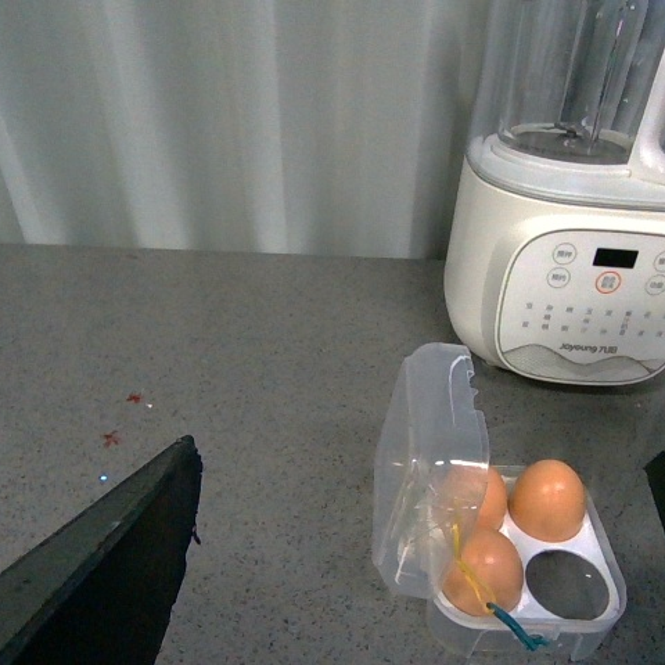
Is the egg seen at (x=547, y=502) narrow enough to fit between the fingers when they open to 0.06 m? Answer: Yes
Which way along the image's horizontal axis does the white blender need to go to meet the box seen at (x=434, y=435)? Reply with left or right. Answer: Left
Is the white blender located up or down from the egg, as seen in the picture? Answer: Up
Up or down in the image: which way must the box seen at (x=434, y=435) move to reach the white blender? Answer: Up
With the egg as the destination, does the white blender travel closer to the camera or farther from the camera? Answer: Closer
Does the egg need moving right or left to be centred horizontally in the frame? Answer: Left
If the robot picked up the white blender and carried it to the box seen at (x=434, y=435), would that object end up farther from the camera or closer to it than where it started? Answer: Closer
